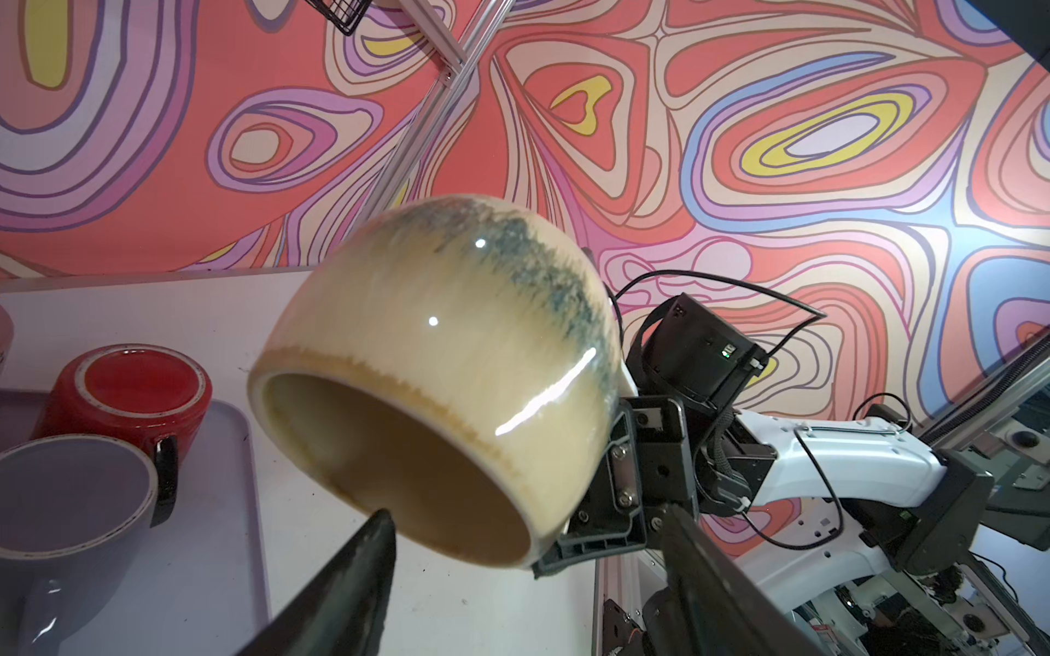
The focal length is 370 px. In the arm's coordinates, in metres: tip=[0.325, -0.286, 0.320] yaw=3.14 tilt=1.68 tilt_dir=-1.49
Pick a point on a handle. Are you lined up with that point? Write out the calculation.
Handle: pixel (165, 449)
Spot straight below the gripper: (525, 534)
Error right in the picture ≈ -0.148 m
Error up in the picture ≈ 0.156 m
Picture right, in the arm's axes = (cos(yaw), sin(yaw)) = (cos(3.14), sin(3.14)) = (-1.000, 0.002)
Picture up, in the arm's axes = (-sin(yaw), cos(yaw)) = (-0.002, -1.000)
Move = error right · picture right + error up · picture up = -0.148 · (-1.000, 0.002) + 0.156 · (-0.002, -1.000) = (0.148, -0.156) m
Goal = tip + move = (0.325, -0.286) + (0.148, -0.156) = (0.473, -0.442) m
Distance to move = √(0.148² + (-0.156)²) = 0.215 m
Lined up (within 0.02 m)? 0.215 ≥ 0.02, so no
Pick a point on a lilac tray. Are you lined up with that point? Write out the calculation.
Lilac tray: pixel (187, 604)
Spot straight below the gripper: (525, 534)
Error right in the picture ≈ -0.075 m
Error up in the picture ≈ 0.122 m, after correcting for the viewing angle (in raw pixels, the point is below the landing spot)
Picture right, in the arm's axes = (cos(yaw), sin(yaw)) = (cos(3.14), sin(3.14)) = (-1.000, 0.002)
Picture up, in the arm's axes = (-sin(yaw), cos(yaw)) = (-0.002, -1.000)
Move = error right · picture right + error up · picture up = -0.075 · (-1.000, 0.002) + 0.122 · (-0.002, -1.000) = (0.075, -0.122) m
Goal = tip + move = (0.325, -0.286) + (0.075, -0.122) = (0.400, -0.408) m
Distance to move = √(0.075² + (-0.122)²) = 0.143 m
Lined up (within 0.02 m)? 0.143 ≥ 0.02, so no
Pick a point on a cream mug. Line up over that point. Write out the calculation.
Cream mug: pixel (432, 381)
Spot straight below the gripper: (525, 534)
Error right in the picture ≈ -0.042 m
Error up in the picture ≈ -0.006 m, after correcting for the viewing angle (in raw pixels, the point is above the landing spot)
Picture right, in the arm's axes = (cos(yaw), sin(yaw)) = (cos(3.14), sin(3.14)) = (-1.000, 0.002)
Picture up, in the arm's axes = (-sin(yaw), cos(yaw)) = (-0.002, -1.000)
Move = error right · picture right + error up · picture up = -0.042 · (-1.000, 0.002) + (-0.006) · (-0.002, -1.000) = (0.042, 0.006) m
Goal = tip + move = (0.325, -0.286) + (0.042, 0.006) = (0.367, -0.280) m
Distance to move = √(0.042² + 0.006²) = 0.042 m
Lined up to begin with (within 0.02 m)? 0.042 ≥ 0.02, so no
